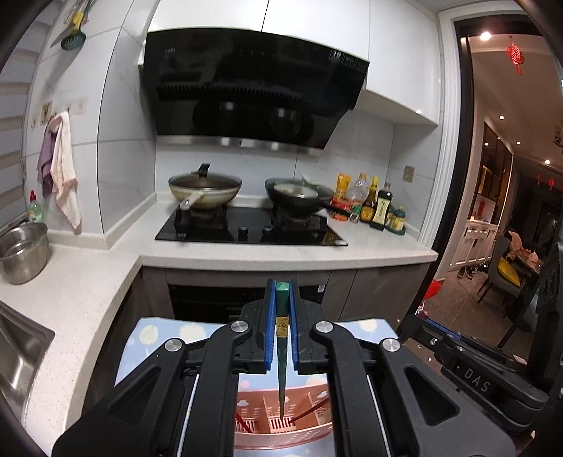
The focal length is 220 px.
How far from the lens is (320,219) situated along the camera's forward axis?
96.3 cm

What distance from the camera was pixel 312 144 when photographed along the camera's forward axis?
1073 mm

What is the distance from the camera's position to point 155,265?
1.986ft

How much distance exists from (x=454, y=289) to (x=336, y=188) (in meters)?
2.25

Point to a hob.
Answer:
[252, 229]

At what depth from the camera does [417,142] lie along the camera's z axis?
102.6 cm

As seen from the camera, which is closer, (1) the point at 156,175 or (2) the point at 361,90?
(2) the point at 361,90

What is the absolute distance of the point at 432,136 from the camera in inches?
35.80

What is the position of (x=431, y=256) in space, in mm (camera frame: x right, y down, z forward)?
(756, 140, 900)

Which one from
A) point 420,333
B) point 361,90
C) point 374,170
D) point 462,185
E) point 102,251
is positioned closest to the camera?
point 420,333

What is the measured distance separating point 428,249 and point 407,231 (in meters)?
0.20

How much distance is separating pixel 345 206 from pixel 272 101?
26.02 inches

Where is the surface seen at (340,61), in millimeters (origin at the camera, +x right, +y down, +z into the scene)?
(228, -650, 637)

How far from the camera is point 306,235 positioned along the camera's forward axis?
0.91 metres

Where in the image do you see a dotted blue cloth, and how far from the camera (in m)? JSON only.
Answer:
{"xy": [154, 337], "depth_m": 0.377}

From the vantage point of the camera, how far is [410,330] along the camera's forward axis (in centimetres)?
13.9

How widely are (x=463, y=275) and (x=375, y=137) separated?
273.2 centimetres

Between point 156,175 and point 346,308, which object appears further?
point 156,175

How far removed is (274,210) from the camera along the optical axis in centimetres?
107.0
